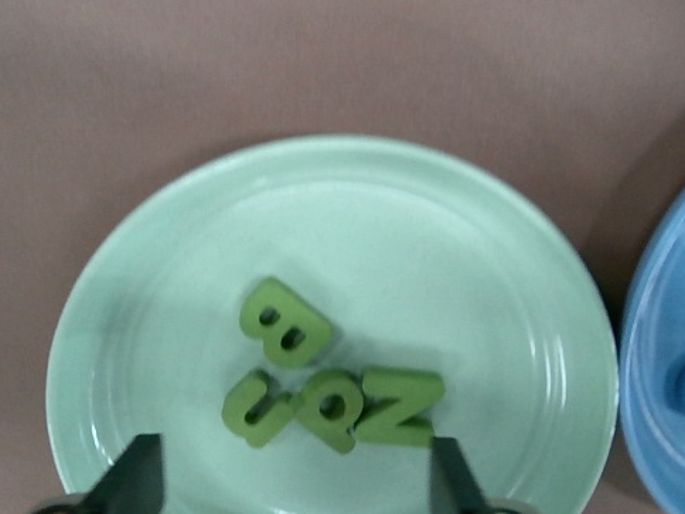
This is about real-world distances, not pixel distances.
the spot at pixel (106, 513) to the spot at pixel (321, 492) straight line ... 12.2 cm
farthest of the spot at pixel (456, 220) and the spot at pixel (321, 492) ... The spot at pixel (321, 492)
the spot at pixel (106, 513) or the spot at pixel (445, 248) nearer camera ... The spot at pixel (106, 513)
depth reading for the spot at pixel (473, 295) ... 20.2 cm
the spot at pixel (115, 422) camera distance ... 20.0 cm
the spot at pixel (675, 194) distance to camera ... 20.3 cm
